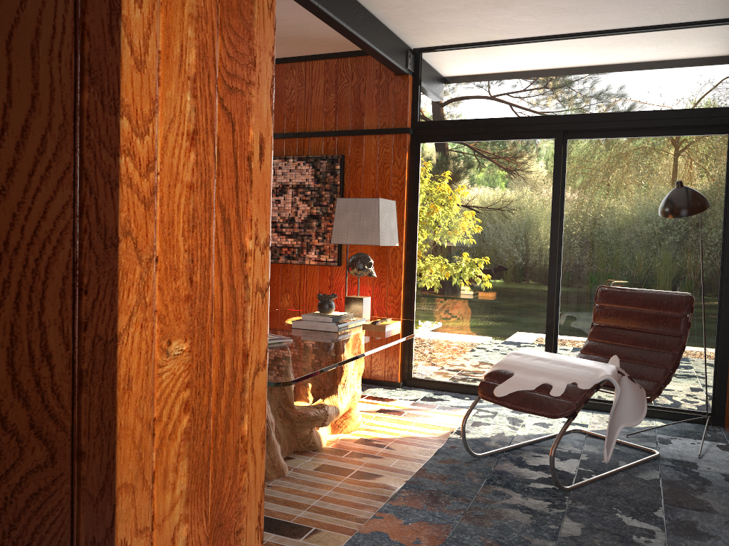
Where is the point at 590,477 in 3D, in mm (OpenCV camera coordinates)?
(1102, 998, 3078)

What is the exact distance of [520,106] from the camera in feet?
14.7

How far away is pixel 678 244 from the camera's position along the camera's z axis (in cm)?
415

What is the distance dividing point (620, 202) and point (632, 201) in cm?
8

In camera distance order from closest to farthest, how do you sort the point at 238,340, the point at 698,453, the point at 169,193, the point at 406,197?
the point at 169,193
the point at 238,340
the point at 698,453
the point at 406,197

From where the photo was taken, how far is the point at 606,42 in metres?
4.24

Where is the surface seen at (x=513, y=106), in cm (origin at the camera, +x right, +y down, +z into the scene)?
(106, -119, 450)

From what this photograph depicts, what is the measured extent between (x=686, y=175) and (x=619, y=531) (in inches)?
101

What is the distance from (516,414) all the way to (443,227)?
145 cm

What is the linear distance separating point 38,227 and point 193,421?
1.18 ft

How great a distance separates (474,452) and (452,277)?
1.62 m

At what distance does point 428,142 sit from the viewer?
4751 mm

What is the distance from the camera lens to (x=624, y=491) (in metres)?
2.91

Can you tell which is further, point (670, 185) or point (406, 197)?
point (406, 197)

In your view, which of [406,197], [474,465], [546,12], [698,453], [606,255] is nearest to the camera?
[474,465]

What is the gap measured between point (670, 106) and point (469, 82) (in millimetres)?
1360

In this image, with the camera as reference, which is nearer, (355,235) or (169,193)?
(169,193)

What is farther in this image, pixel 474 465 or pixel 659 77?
pixel 659 77

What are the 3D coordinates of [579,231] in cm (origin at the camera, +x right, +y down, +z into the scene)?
(150, -29, 439)

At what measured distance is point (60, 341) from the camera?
66 centimetres

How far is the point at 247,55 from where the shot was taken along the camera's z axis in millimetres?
950

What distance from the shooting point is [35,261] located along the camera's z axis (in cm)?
63

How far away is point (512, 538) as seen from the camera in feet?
7.91
